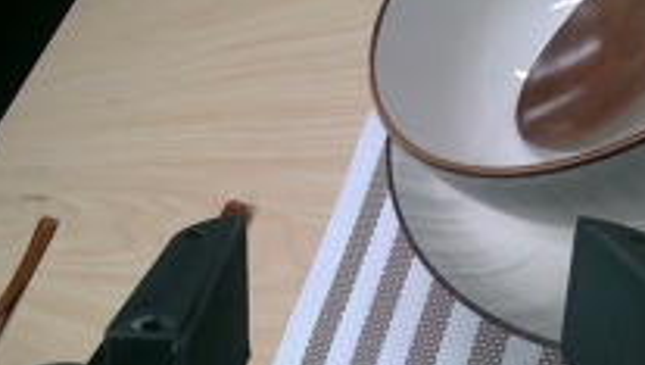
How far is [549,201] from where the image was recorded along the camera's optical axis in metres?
0.14

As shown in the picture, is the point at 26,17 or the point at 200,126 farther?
the point at 26,17

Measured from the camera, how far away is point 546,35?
20.1 centimetres

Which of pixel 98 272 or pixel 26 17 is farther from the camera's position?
pixel 26 17

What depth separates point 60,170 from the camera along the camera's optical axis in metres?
0.50

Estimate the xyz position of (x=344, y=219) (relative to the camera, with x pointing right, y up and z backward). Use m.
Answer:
(0.009, -0.015, -0.273)

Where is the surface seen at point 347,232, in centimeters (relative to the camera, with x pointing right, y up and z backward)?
(1.0, -2.0, -26.9)

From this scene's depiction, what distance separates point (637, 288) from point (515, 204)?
2.74 inches

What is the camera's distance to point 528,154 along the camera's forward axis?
0.20 metres

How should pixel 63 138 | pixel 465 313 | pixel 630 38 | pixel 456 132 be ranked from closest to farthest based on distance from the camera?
1. pixel 630 38
2. pixel 456 132
3. pixel 465 313
4. pixel 63 138

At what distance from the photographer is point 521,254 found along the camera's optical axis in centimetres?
20.1

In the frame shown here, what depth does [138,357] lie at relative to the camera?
0.07 metres

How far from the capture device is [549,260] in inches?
7.71

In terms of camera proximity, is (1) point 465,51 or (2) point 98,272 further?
(2) point 98,272

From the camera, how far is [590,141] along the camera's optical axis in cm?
18.5

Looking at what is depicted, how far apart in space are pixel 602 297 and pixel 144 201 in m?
0.33

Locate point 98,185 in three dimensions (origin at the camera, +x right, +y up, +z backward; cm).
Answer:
(-14.5, -0.3, -44.2)

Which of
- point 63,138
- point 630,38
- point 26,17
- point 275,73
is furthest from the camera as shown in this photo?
point 26,17

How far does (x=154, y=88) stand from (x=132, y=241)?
13.3 cm

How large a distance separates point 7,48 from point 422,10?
3.875ft

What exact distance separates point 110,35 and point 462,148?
18.21 inches

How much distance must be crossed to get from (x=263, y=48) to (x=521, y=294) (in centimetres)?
25.5

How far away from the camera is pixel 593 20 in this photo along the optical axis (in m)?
0.17
